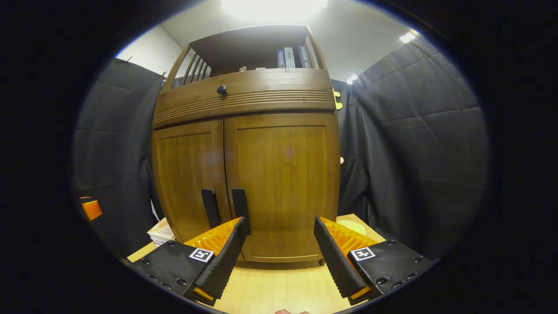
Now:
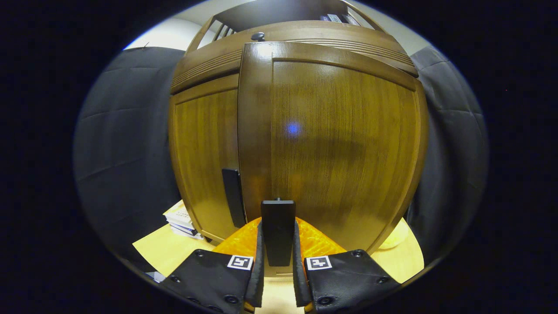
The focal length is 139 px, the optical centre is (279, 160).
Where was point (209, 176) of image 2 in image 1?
[189, 197]
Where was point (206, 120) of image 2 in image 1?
[185, 155]
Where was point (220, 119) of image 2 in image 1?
[197, 155]
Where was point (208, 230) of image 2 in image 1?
hidden
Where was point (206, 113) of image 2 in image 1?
[186, 149]
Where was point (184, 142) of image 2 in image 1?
[167, 171]
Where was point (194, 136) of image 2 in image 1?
[176, 166]
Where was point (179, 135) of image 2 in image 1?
[163, 165]
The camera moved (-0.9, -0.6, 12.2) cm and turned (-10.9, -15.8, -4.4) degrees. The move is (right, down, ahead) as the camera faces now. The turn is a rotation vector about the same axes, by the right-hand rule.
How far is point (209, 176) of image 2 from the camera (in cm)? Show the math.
Same point in image 1: (189, 197)
Lens distortion: too large to triangulate
Depth ≈ 27.5 cm
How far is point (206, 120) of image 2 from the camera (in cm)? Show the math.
Same point in image 1: (185, 155)
Lens distortion: too large to triangulate
Depth ≈ 23.8 cm
